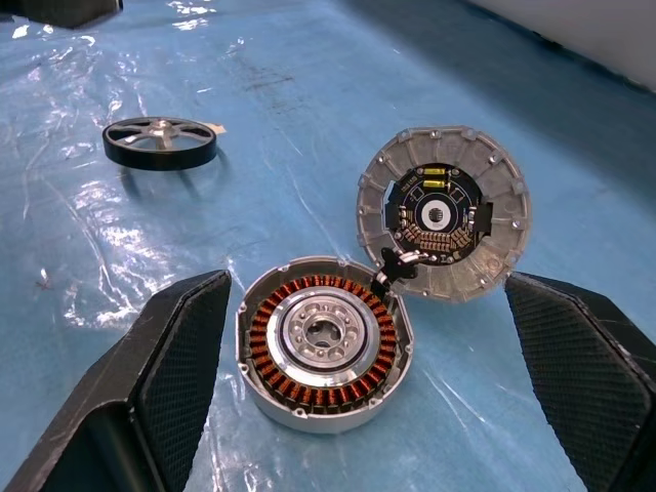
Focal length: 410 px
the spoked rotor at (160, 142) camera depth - 30.6 centimetres.
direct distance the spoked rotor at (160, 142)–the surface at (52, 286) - 12.7 centimetres.
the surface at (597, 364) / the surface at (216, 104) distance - 38.6 centimetres.
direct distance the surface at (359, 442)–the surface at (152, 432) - 15.5 centimetres.
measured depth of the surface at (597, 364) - 7.0 centimetres.
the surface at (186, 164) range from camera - 29.8 centimetres.
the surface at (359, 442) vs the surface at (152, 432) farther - The surface at (359, 442).
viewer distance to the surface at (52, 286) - 24.3 centimetres.
